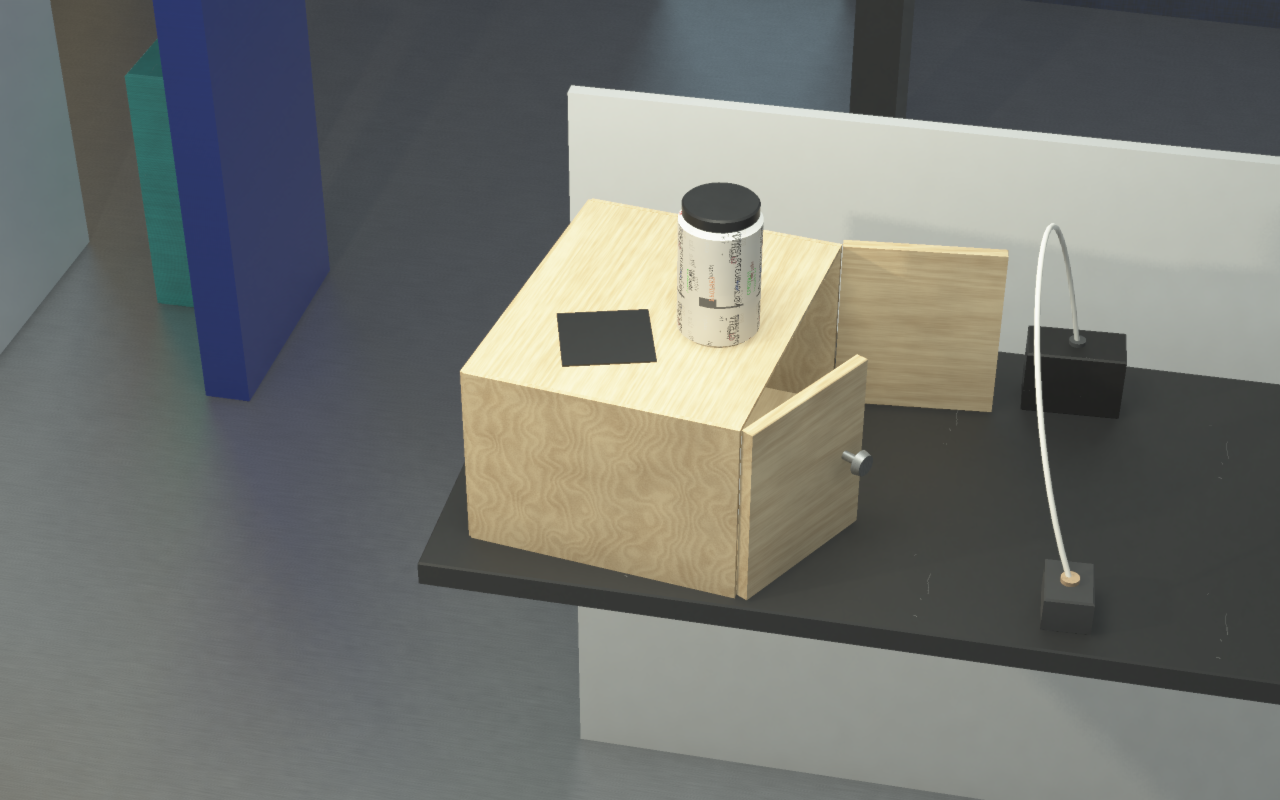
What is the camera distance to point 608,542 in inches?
92.11

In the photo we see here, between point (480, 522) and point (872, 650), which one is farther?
point (872, 650)

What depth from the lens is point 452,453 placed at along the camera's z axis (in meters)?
4.089

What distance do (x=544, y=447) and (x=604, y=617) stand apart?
1075mm

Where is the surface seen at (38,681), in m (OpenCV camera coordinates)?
(-0.954, 0.446, 3.595)

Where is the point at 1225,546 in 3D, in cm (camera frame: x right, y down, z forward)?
(61.8, 15.5, 239.2)

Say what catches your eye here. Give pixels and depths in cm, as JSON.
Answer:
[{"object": "jar", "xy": [719, 264], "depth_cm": 225.3}]

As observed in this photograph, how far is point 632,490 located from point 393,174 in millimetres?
2739

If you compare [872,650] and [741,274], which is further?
[872,650]

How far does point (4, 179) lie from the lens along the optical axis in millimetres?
4267

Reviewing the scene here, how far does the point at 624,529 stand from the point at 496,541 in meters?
0.154

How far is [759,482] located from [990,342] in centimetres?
42.5

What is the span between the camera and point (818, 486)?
2.332m

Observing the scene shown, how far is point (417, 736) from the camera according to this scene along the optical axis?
3.494 metres

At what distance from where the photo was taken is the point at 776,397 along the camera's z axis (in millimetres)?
2604

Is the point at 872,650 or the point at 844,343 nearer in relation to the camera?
the point at 844,343

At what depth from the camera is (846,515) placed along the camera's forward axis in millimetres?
2402

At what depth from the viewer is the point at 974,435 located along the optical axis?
100.51 inches
